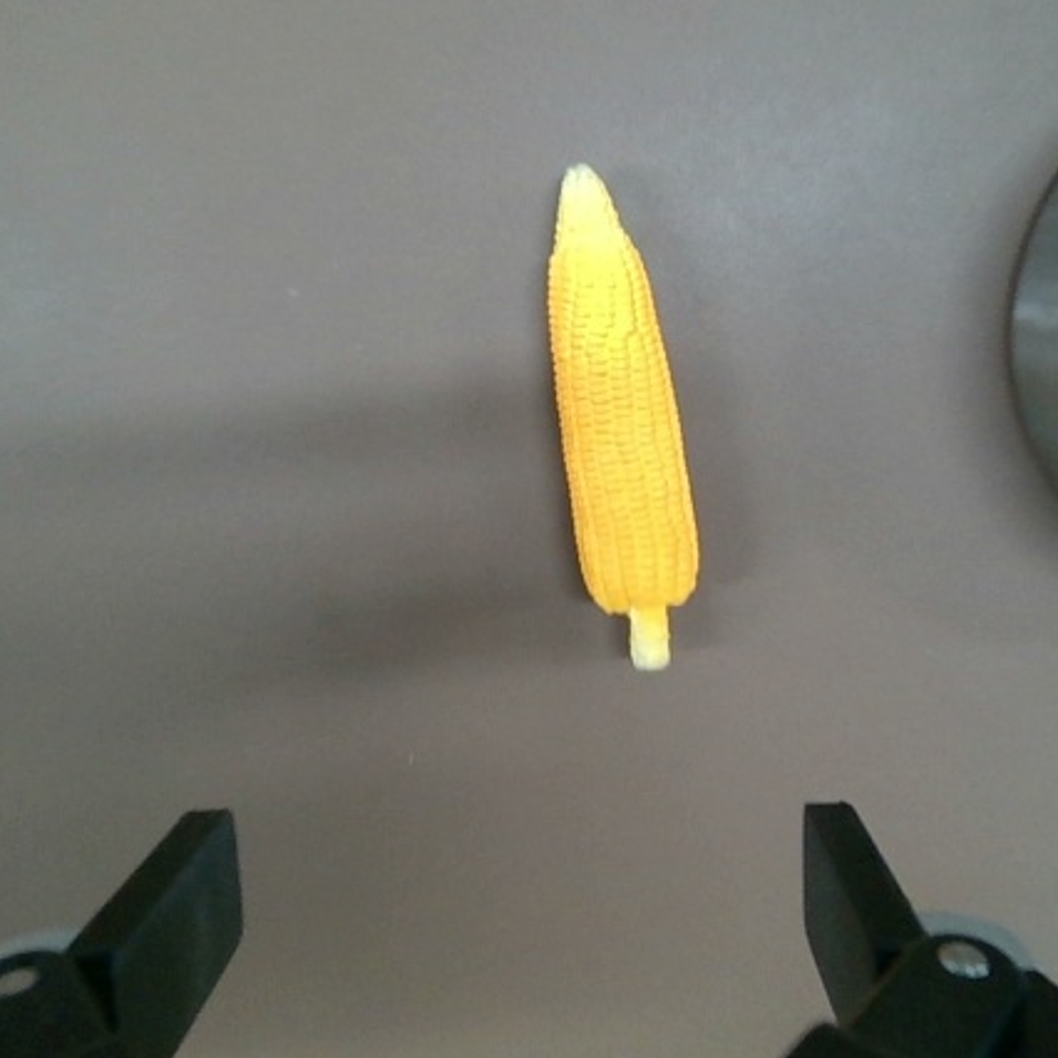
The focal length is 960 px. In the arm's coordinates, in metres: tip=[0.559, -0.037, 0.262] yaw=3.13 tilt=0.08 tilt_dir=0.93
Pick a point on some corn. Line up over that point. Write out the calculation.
Corn: pixel (634, 515)
Spot straight below the gripper: (579, 520)
Offset right in the image ≈ 0.021 m
Offset up in the image ≈ 0.003 m
Image right, in the arm's axes = (cos(yaw), sin(yaw)) = (cos(3.13), sin(3.13)) = (-1.000, 0.012)
Image up, in the arm's axes = (-sin(yaw), cos(yaw)) = (-0.012, -1.000)
Move = offset right × image right + offset up × image up = 0.021 × (-1.000, 0.012) + 0.003 × (-0.012, -1.000) = (-0.021, -0.003) m
New position = tip + move = (0.559, -0.037) + (-0.021, -0.003) = (0.538, -0.040) m
Length of the move = √((-0.021)² + (-0.003)²) = 0.021 m
Lined up to begin with (within 0.02 m)? 0.021 ≥ 0.02, so no
